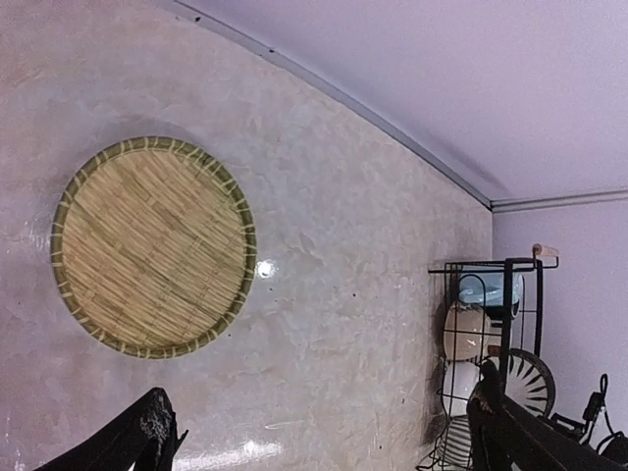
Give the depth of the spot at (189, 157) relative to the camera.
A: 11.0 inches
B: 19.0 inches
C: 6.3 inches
A
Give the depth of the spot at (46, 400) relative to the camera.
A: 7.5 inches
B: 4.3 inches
A
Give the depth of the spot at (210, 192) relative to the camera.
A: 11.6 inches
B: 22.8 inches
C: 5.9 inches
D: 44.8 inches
A
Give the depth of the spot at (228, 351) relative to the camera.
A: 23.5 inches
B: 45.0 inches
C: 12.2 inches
C
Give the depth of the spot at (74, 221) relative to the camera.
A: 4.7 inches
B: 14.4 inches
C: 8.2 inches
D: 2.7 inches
C
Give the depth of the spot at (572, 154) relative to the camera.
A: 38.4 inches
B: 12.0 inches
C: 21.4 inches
C
